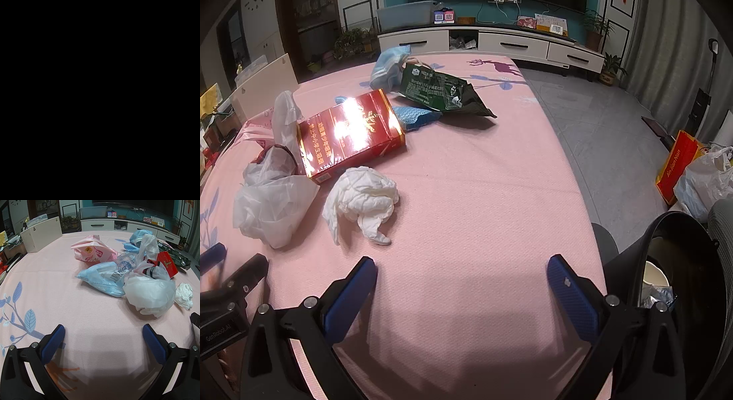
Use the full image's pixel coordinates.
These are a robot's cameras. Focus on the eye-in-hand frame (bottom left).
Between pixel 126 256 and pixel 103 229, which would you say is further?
pixel 103 229

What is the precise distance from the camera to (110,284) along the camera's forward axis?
0.446ft

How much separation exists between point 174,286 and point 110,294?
0.09 m

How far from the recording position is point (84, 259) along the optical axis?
15.7 centimetres

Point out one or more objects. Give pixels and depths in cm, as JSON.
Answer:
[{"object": "crumpled white plastic bag", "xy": [150, 292], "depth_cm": 8.4}, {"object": "pale blue packet", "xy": [101, 278], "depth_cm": 13.6}, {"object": "pink wrapper", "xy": [91, 250], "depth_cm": 13.7}]

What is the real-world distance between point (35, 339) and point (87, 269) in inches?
5.09

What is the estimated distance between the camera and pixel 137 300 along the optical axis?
0.308 ft

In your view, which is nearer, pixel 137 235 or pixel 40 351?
pixel 40 351

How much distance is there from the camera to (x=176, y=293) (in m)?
0.12

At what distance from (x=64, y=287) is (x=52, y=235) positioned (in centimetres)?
35.2

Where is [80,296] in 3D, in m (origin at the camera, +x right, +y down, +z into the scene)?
(-0.030, -0.005, 0.142)

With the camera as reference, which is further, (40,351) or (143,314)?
(143,314)

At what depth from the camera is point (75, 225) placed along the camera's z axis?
52.60 inches

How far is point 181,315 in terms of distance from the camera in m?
0.11

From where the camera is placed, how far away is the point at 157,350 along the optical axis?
2.56 inches

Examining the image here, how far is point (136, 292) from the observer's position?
0.09m

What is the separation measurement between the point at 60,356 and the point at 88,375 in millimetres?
40

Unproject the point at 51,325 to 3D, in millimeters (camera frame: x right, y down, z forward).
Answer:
(-68, 35, 116)
